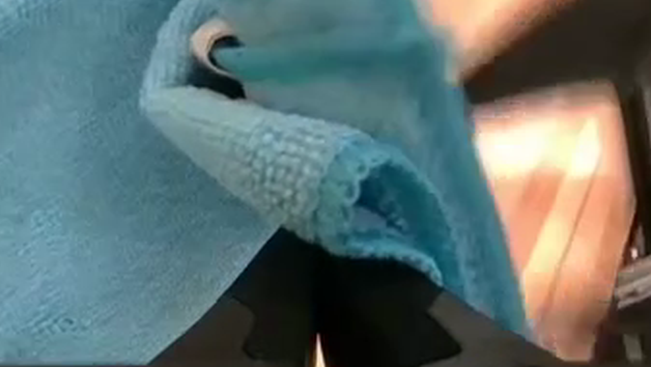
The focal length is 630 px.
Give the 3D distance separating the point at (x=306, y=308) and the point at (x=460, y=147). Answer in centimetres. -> Looks like 6.0 cm.
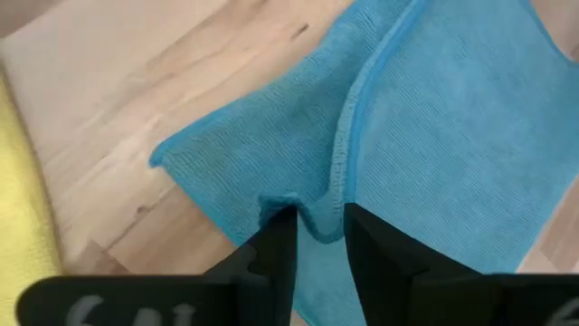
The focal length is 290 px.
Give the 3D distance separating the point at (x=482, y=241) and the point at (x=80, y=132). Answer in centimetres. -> Looks like 25.2 cm.
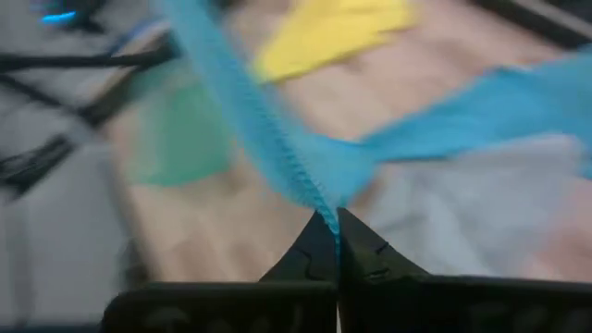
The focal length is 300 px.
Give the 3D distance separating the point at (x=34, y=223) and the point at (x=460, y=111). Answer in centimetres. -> Looks like 92.4 cm.
